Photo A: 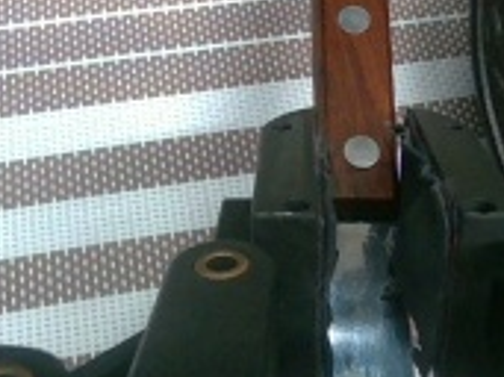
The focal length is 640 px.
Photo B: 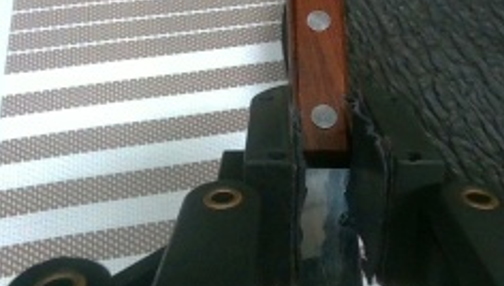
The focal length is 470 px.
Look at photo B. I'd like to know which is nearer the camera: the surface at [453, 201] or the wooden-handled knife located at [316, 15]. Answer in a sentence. In the comparison between the surface at [453, 201] and the wooden-handled knife located at [316, 15], the closer to the camera is the surface at [453, 201].
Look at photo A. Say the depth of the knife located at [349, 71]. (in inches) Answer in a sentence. Measured from the camera, the knife located at [349, 71] is 3.8 inches away.
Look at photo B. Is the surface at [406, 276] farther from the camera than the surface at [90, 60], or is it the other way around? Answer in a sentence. Given the surface at [406, 276] and the surface at [90, 60], the farther one from the lens is the surface at [90, 60].
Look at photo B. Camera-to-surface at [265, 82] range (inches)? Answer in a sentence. The distance from the camera to the surface at [265, 82] is 8.3 inches.
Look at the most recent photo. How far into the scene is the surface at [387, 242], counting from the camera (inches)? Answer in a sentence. The distance between the lens and the surface at [387, 242] is 3.1 inches.
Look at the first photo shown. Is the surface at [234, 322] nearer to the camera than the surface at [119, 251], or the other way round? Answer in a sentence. Looking at the surface at [119, 251] and the surface at [234, 322], what sits nearer the lens is the surface at [234, 322].
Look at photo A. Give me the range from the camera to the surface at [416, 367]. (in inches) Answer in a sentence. The distance between the lens and the surface at [416, 367] is 3.4 inches.
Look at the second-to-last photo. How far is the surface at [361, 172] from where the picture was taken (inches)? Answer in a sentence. Along the camera's viewing axis, the surface at [361, 172] is 3.7 inches out.
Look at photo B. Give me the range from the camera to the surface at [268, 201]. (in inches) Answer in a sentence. The camera is separated from the surface at [268, 201] by 3.1 inches.
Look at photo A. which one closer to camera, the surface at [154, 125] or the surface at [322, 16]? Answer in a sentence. Of the surface at [154, 125] and the surface at [322, 16], nearest the camera position is the surface at [322, 16].
